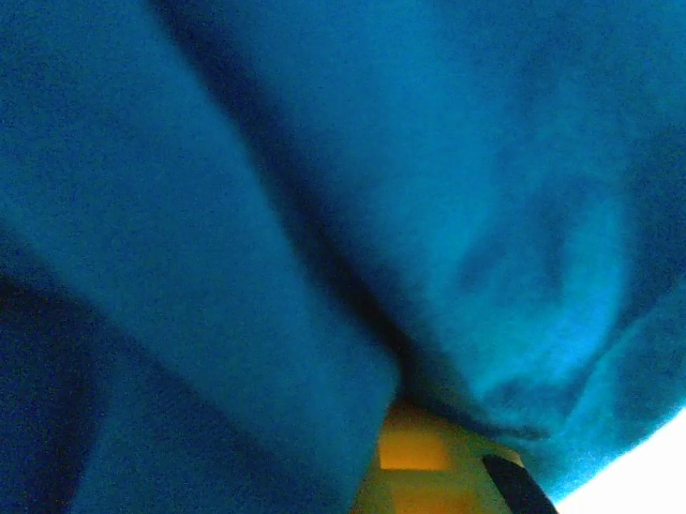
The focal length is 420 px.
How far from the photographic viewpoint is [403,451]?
6.9cm

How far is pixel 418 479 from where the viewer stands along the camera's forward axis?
60 mm

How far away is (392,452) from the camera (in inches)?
2.71

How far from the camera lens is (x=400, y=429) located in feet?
0.233

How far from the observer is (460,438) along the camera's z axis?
0.224ft

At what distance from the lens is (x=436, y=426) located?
7.1cm

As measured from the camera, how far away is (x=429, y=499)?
0.059m

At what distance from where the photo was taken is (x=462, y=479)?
59 mm
